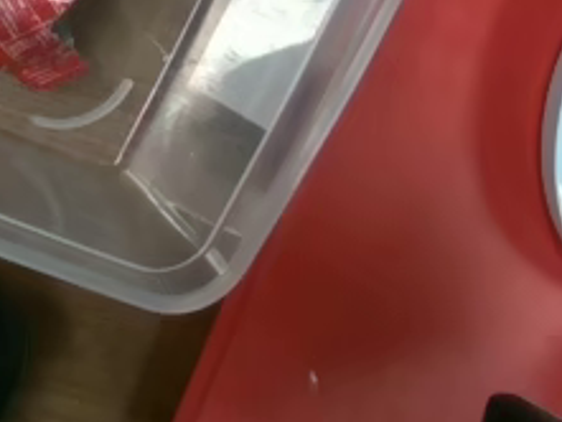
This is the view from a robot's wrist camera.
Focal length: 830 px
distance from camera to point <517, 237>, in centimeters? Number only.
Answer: 36.5
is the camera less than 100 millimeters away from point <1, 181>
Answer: Nope
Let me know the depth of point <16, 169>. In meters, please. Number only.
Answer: 0.257
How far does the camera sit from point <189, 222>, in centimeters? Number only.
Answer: 23.2
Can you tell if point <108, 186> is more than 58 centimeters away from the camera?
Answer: Nope
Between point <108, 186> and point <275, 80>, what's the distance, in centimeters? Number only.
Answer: 8.6
